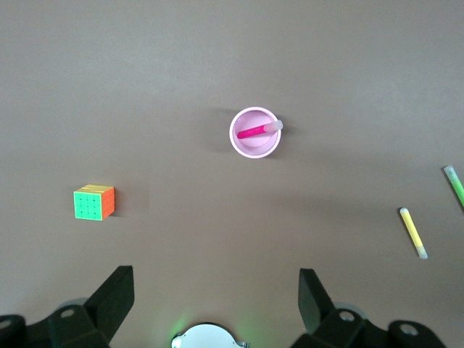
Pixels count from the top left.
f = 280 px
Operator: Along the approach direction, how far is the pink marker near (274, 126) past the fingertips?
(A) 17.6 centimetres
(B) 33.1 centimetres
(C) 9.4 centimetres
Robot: (B)
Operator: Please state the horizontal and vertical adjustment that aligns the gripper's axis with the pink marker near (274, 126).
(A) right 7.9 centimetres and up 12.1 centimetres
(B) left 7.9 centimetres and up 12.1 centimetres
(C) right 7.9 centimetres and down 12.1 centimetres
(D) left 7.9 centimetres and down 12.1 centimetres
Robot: (A)
